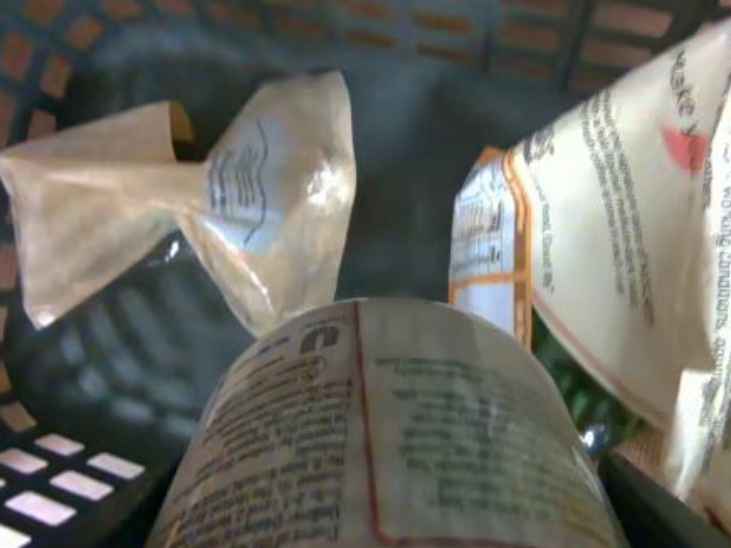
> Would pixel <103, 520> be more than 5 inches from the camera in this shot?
No.
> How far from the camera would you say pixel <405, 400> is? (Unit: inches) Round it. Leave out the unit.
3
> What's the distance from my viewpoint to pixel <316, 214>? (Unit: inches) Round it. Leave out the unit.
10
